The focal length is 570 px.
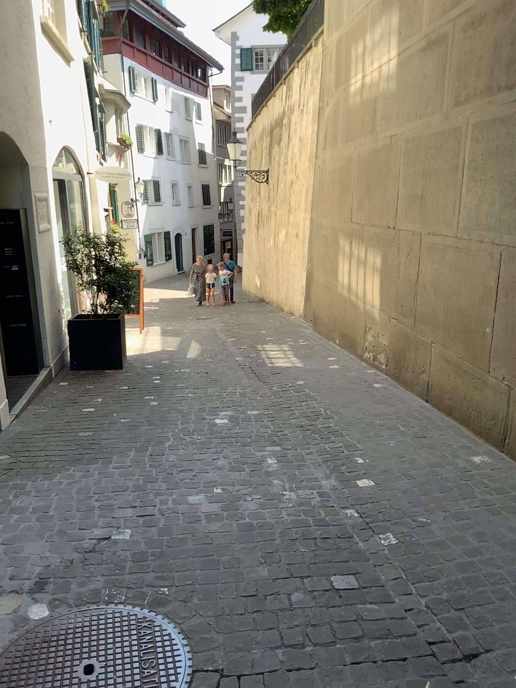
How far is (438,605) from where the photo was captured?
2383 mm

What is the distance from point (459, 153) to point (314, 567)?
322 centimetres

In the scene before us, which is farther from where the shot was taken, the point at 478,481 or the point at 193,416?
the point at 193,416

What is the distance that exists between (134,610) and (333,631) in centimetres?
81

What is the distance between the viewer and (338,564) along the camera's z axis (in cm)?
268

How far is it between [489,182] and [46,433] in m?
3.68

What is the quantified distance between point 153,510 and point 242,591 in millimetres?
867

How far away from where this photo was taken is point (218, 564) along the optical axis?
267 cm

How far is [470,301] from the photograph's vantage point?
4.18 metres

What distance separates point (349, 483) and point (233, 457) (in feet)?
2.79

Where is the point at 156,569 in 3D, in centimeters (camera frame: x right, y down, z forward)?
(-47, 104, 262)

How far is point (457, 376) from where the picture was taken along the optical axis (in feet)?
14.6

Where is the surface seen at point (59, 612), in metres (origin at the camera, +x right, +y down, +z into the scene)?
(-0.81, 1.10, 2.33)

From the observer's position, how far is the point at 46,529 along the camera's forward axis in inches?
117

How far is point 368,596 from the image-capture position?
8.01 ft

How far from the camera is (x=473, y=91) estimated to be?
4102 mm

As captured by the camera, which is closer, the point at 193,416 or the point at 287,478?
the point at 287,478

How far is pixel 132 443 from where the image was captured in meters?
4.18

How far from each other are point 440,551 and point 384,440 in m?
1.50

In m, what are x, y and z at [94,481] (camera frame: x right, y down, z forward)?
(-1.02, 0.86, 3.54)
